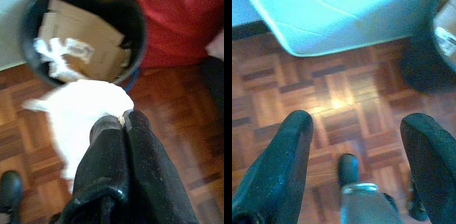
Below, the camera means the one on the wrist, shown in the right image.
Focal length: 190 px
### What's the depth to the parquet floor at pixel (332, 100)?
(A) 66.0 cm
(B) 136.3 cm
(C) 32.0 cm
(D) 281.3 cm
A

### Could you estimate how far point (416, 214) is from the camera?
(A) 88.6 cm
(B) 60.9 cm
B

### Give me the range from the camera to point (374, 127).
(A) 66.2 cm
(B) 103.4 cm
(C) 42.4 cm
A

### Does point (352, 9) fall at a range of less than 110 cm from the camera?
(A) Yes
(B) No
A

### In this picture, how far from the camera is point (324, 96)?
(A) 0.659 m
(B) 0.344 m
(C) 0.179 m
A

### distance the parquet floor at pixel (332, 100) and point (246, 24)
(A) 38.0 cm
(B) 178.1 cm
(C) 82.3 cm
A

